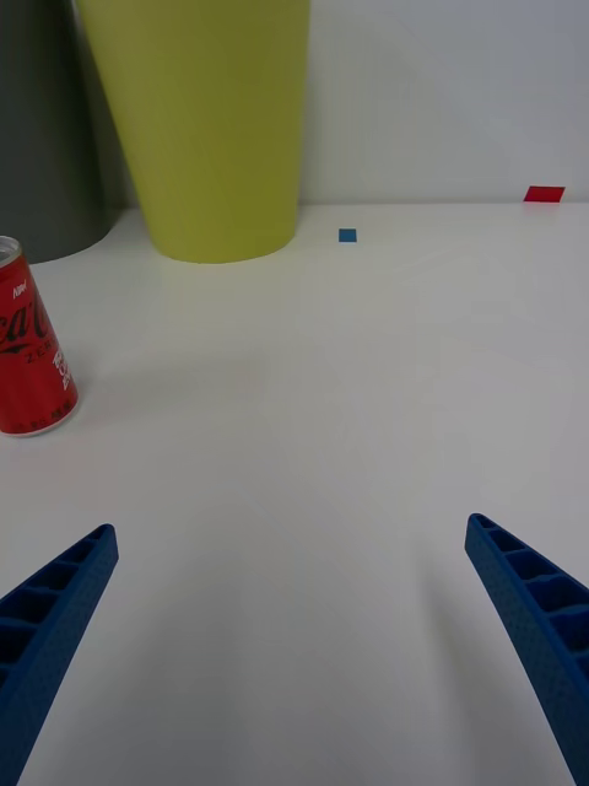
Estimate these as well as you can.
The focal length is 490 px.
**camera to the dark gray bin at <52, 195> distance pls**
456 millimeters

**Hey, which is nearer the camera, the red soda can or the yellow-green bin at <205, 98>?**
the red soda can

